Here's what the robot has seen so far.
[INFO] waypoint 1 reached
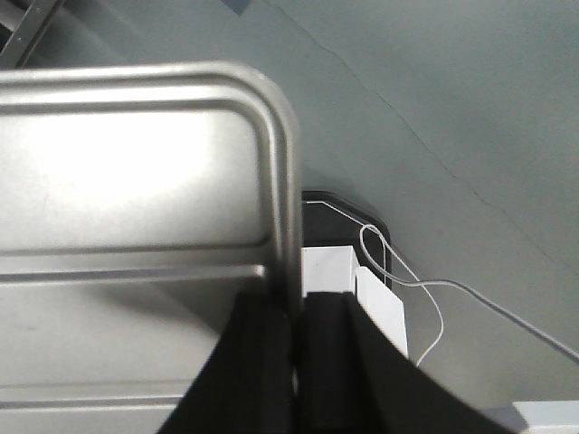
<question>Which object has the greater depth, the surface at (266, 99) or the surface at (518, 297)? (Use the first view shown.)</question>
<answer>The surface at (518, 297).</answer>
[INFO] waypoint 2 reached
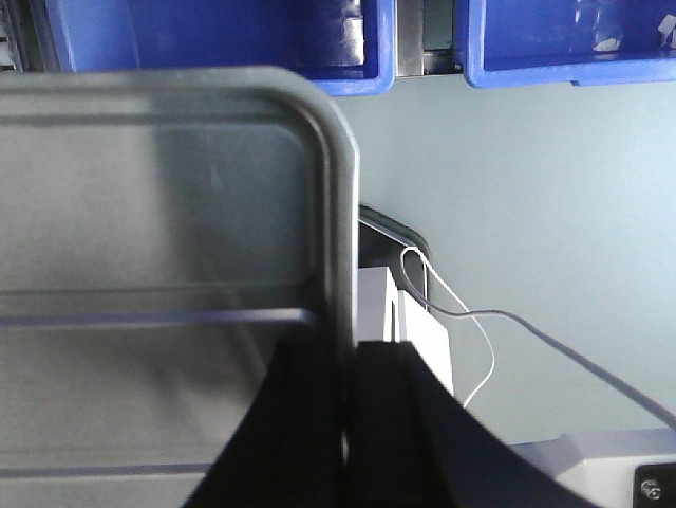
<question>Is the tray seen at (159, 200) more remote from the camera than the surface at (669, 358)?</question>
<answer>No.</answer>
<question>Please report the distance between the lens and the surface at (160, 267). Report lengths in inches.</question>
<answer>5.1 inches.</answer>
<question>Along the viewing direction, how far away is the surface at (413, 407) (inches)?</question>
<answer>3.7 inches.</answer>
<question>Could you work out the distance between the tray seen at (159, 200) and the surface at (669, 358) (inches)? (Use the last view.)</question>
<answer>47.0 inches.</answer>
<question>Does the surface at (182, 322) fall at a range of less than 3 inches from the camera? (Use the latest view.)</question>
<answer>No.</answer>
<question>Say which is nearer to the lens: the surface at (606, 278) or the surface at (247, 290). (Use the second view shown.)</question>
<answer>The surface at (247, 290).</answer>
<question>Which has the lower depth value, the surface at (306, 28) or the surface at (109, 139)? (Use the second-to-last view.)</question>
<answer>The surface at (109, 139).</answer>
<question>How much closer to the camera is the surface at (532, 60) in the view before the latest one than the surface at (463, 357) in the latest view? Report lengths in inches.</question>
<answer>15.4 inches.</answer>
